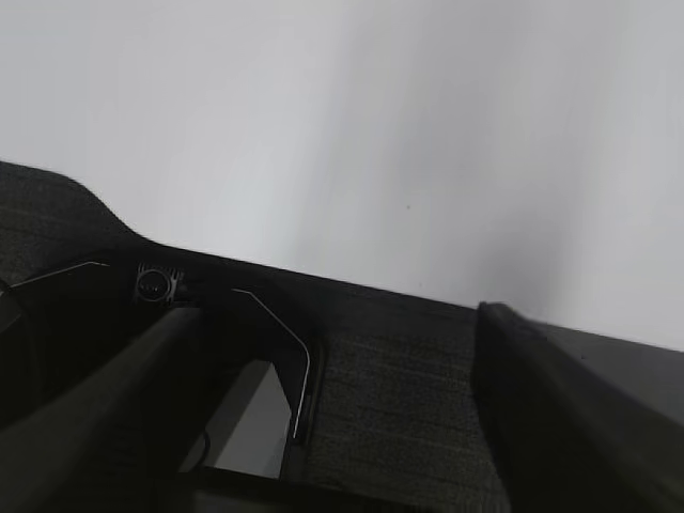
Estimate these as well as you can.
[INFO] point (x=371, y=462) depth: 93 cm
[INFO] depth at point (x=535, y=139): 25 cm
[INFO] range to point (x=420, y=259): 25 cm
